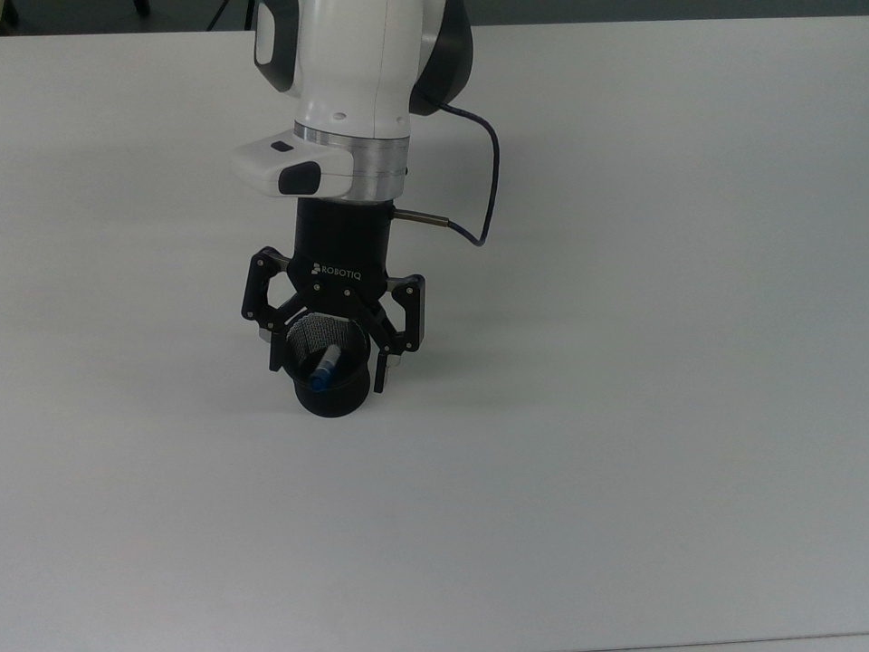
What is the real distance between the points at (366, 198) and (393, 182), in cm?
2.5
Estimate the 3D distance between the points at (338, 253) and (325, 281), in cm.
4.4
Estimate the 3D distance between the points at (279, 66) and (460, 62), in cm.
15.2
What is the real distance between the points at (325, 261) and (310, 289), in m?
0.039
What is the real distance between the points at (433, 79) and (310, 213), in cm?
16.3
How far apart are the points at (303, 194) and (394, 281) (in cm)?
9.9
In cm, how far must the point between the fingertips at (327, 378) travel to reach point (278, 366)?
4.3
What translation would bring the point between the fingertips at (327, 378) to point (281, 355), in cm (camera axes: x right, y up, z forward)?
-4.0, 1.9, 0.2
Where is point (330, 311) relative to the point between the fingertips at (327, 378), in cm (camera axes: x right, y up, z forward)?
0.7, 5.6, -3.4
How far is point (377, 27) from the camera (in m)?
0.550
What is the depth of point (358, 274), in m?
0.646
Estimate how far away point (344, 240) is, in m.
0.611
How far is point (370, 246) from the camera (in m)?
0.622
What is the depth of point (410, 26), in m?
0.563
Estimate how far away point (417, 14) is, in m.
0.566
